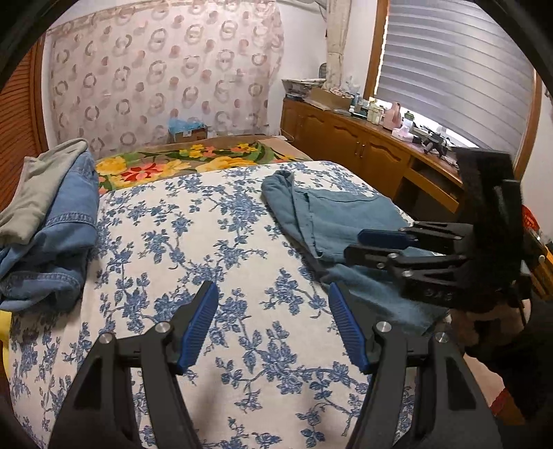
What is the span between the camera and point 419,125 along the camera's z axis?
1250 millimetres

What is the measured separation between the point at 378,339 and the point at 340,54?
92.58 inches

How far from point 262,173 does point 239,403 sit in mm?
369

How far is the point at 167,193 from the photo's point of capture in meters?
0.319

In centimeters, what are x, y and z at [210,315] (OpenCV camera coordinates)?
(-3.3, 4.4, 9.9)

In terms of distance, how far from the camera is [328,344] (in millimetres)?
170

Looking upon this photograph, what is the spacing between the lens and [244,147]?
125.8 centimetres

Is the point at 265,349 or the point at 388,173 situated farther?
the point at 388,173

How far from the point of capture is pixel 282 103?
202.5 centimetres

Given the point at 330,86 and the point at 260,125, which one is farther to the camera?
the point at 260,125

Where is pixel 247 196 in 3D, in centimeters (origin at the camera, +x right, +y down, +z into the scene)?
(-4.3, -5.3, 33.6)

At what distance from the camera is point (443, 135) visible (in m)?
1.110

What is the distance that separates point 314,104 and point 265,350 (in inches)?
77.46

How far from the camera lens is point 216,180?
0.363 metres

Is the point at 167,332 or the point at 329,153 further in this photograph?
the point at 329,153

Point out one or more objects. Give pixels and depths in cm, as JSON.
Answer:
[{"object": "bare sheet", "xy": [194, 242], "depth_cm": 24.8}, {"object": "flowered blanket", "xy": [194, 159], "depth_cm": 107.3}]

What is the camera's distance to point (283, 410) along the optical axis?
121mm

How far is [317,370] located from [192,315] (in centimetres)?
13.0
